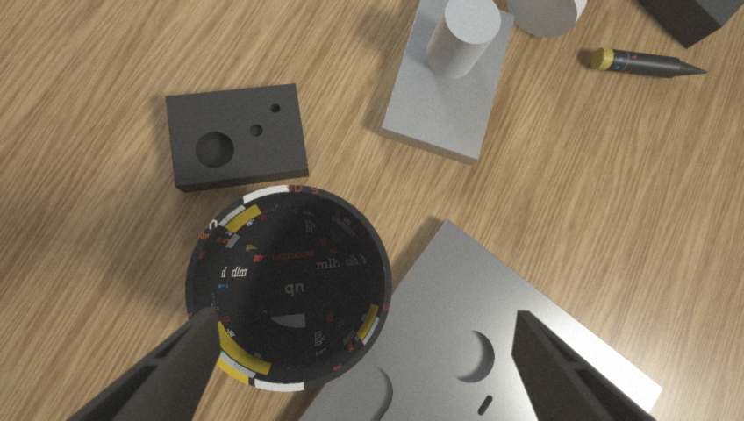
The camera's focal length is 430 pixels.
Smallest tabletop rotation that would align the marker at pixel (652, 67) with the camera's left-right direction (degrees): 3°
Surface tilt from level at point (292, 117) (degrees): 0°
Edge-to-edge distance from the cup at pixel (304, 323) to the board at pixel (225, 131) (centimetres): 2.7 cm
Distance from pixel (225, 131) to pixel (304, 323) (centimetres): 12.3 cm
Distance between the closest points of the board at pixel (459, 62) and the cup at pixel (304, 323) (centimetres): 7.0 cm
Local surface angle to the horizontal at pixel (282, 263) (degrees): 0°
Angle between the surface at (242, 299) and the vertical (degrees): 22°
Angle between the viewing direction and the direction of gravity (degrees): 11°
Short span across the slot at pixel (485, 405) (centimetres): 0.4 cm
